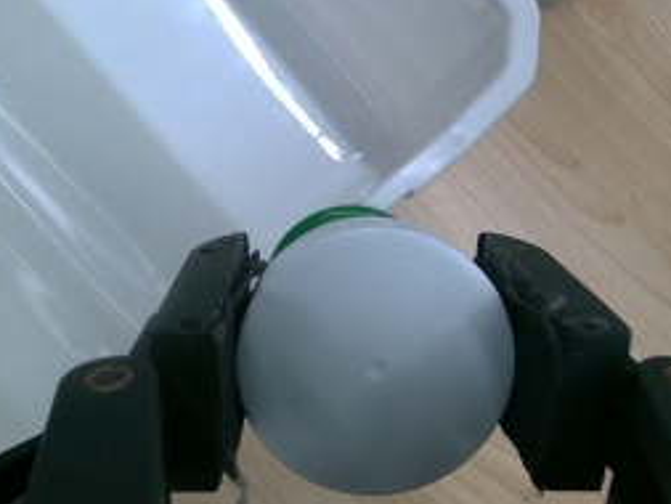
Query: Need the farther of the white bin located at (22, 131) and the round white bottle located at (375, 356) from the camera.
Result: The white bin
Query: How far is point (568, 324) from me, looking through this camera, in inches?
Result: Approximately 2.9 in
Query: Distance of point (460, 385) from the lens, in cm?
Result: Approximately 8.3 cm
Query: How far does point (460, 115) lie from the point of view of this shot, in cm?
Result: Approximately 13.6 cm
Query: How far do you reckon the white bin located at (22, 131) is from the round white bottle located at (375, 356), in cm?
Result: Approximately 23.1 cm
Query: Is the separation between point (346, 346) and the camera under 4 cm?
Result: No
